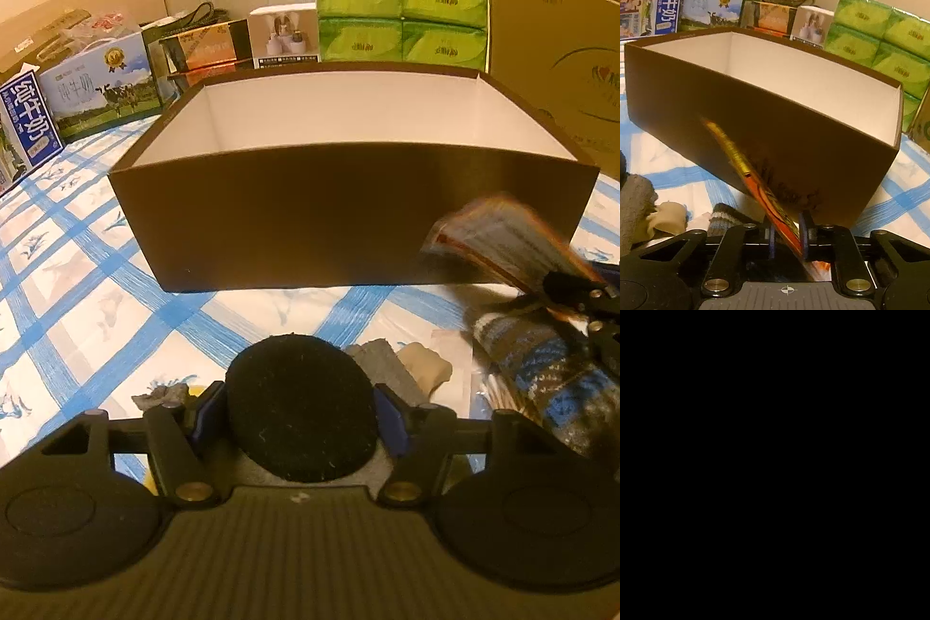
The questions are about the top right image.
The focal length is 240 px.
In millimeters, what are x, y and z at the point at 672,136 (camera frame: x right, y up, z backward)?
(-125, 22, -275)

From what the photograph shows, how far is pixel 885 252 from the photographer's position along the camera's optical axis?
2.82 inches

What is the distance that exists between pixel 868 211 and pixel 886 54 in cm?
35.7

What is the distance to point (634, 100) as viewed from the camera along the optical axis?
287 mm

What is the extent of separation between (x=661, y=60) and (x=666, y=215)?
0.159 metres

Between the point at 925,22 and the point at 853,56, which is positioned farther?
the point at 853,56

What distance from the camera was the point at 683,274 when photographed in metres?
0.064

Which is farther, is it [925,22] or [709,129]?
[925,22]

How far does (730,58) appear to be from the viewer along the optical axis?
46.7 centimetres

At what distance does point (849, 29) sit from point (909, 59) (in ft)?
0.512

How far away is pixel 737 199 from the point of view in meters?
0.245

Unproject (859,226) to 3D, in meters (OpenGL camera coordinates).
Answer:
(0.091, -0.077, -0.242)

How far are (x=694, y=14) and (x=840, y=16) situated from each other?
58.0 centimetres

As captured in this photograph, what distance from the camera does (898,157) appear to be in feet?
1.213

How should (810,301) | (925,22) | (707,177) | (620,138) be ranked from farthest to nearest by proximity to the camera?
(925,22)
(620,138)
(707,177)
(810,301)

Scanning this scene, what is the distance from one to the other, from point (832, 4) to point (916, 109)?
118.1 cm

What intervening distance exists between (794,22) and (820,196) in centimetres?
56.5

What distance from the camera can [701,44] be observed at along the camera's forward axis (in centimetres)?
38.5

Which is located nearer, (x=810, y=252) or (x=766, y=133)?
(x=810, y=252)

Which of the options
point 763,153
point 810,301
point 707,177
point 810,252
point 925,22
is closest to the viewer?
point 810,301

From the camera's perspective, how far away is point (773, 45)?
0.411 meters

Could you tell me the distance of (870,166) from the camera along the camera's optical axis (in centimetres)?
16.8

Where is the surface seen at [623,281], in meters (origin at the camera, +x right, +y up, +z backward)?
(-0.043, -0.035, -0.050)
